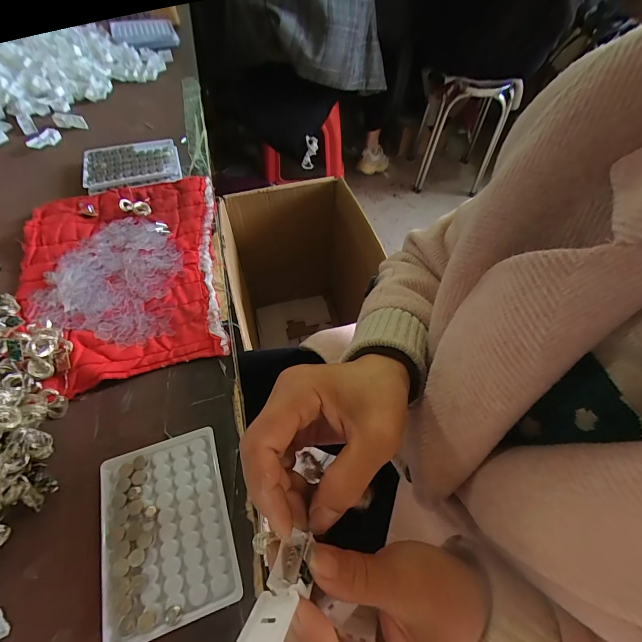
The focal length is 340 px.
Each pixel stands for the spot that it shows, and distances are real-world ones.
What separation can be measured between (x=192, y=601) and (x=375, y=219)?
149.3 cm

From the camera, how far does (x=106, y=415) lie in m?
0.316

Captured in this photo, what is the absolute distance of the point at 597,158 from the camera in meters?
0.184

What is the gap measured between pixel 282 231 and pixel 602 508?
0.938 metres

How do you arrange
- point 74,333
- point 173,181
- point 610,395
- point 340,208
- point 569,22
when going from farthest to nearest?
point 569,22
point 340,208
point 173,181
point 74,333
point 610,395

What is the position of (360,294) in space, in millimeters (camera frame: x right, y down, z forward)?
(153, -103, 1301)

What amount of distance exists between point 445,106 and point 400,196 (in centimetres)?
39.7

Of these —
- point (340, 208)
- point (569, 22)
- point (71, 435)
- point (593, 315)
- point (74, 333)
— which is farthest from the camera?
point (569, 22)

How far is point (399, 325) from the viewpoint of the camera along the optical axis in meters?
0.262

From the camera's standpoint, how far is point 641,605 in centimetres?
15.3

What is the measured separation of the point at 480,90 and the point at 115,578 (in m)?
1.745

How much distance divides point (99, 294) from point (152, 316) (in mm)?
71

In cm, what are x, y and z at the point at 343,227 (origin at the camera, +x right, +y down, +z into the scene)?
(6.9, -28.9, 104.9)

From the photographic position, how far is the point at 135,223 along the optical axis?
0.449 metres

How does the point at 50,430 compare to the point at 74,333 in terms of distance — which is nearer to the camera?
the point at 50,430

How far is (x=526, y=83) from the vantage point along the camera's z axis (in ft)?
4.404

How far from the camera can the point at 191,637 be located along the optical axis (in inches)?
9.23

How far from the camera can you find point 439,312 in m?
0.251

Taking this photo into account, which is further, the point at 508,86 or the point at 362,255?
the point at 508,86

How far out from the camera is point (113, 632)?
0.230 meters

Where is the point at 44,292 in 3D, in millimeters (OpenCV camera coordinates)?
(-311, -32, 382)

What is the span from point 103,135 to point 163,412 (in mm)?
538

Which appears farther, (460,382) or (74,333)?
(74,333)
